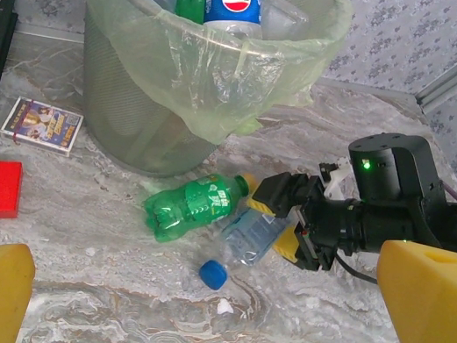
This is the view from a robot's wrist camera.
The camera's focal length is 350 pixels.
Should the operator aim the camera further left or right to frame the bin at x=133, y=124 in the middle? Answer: left
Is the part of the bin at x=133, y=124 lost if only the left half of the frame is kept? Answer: no
